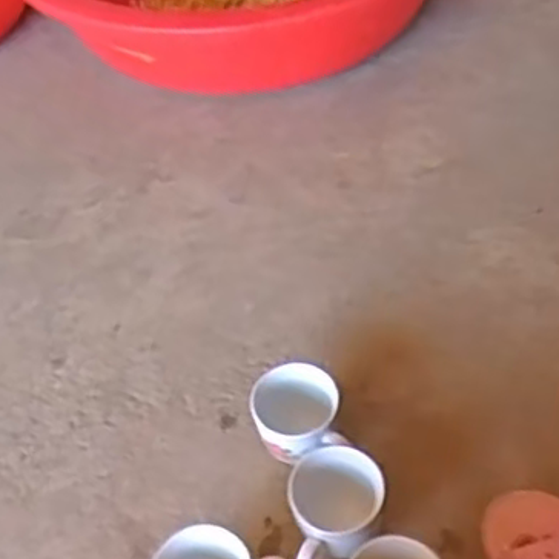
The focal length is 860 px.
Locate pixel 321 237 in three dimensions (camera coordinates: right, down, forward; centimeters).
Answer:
(4.8, -4.8, 98.3)

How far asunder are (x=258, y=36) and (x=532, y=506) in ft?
1.97

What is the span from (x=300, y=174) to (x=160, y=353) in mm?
294

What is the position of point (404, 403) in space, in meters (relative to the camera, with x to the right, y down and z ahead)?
(0.120, 0.118, 0.843)

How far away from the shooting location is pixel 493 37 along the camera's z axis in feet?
3.93

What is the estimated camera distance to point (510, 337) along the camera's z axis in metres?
0.88

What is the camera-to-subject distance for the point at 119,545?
2.534 ft

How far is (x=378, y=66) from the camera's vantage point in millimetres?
1194

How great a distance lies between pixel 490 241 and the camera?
3.160 feet

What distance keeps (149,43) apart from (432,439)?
57.8 centimetres

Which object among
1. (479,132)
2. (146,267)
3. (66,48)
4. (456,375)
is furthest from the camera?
(66,48)

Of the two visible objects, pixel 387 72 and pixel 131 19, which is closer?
pixel 131 19

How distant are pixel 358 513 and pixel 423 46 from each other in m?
0.71

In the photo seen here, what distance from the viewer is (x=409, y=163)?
1064 mm

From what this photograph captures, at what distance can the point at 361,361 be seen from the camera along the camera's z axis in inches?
34.53

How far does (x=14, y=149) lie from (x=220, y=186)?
299 millimetres

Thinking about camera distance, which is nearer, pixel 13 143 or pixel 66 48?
pixel 13 143

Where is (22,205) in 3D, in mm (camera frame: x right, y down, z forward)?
(-321, -93, 1071)

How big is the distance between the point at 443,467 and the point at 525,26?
706 mm

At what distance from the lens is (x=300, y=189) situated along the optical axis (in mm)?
1032

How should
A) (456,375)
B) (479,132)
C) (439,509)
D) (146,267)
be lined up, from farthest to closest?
(479,132)
(146,267)
(456,375)
(439,509)

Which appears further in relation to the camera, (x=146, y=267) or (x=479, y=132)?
(x=479, y=132)

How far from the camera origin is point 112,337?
919mm
